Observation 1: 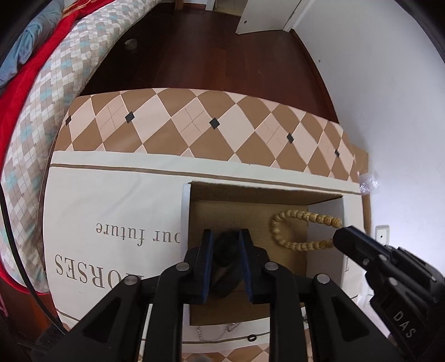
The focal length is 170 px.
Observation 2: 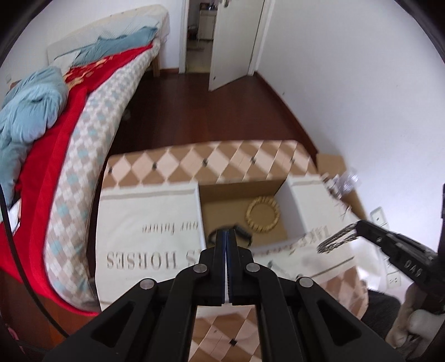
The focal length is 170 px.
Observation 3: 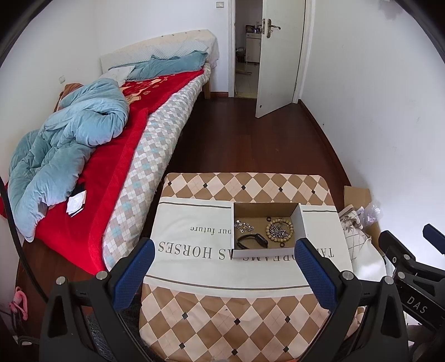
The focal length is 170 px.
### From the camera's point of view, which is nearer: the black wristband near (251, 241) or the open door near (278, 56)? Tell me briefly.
The black wristband is the nearer one.

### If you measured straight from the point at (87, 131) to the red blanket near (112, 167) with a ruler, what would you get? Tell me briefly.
Around 9.2 inches, point to point.

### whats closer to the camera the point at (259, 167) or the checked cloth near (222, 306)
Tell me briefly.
It's the checked cloth near (222, 306).

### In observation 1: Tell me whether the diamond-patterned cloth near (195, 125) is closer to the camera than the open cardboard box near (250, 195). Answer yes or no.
No.

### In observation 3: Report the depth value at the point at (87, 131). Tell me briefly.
20.7 inches, roughly.

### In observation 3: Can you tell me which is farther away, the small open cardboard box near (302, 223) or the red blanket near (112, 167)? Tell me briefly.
The red blanket.

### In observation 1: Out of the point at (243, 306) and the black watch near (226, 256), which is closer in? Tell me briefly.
Pretty sure it's the point at (243, 306).

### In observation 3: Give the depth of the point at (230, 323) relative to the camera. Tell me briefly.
It's 11.8 inches away.

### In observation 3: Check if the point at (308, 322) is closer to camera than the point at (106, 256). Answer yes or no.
Yes.

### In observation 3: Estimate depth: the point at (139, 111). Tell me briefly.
Roughly 28.9 inches.

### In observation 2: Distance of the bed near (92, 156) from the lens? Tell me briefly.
Looks like 14.9 inches.

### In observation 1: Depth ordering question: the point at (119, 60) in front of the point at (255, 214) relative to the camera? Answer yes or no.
No.

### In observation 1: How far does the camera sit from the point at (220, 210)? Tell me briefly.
About 7.9 inches from the camera.

